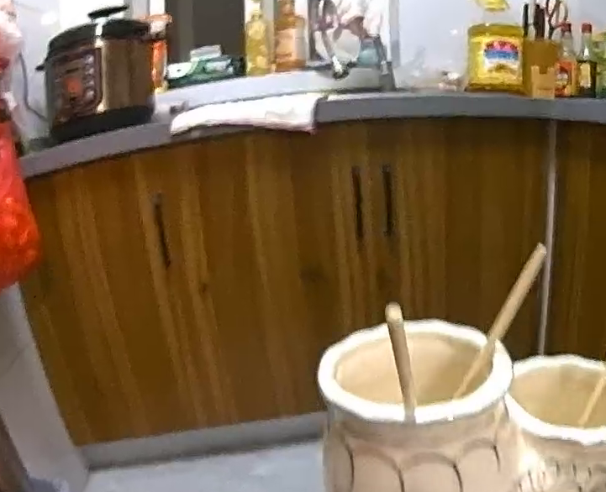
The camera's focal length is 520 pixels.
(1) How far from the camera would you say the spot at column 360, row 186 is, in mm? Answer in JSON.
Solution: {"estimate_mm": 1054}
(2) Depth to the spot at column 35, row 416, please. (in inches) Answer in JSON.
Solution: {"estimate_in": 39.9}
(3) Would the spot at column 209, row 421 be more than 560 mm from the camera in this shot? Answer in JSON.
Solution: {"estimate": true}
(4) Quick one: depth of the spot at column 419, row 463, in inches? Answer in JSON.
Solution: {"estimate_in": 7.2}
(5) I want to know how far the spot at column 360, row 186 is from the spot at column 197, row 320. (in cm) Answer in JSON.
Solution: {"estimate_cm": 44.1}
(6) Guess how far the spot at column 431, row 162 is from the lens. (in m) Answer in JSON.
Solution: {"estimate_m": 1.046}
